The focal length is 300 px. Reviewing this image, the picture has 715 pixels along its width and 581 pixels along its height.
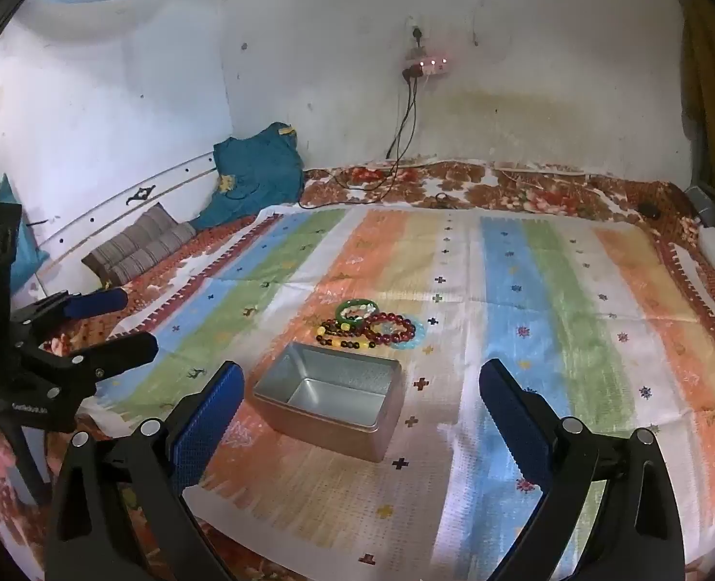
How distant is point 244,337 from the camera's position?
47.0cm

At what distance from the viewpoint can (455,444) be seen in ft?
0.883

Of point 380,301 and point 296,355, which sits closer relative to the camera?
point 296,355

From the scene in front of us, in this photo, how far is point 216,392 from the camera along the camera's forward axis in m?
0.089

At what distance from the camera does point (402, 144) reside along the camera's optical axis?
1.057m

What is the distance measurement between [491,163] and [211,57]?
1414 mm

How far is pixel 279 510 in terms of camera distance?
224 mm

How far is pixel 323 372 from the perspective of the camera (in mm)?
368

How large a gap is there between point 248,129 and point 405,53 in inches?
33.05

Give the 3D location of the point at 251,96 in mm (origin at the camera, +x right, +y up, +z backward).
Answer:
(-523, 933, -1147)

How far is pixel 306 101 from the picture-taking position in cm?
108.2

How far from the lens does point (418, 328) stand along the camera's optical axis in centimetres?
43.9

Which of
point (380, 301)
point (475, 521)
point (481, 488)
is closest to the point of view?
point (475, 521)

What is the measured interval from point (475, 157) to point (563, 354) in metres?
0.879

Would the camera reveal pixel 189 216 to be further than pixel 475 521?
Yes

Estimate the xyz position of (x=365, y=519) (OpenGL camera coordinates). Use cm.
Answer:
(0.6, -21.2, -21.4)

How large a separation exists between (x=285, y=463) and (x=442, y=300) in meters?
0.347
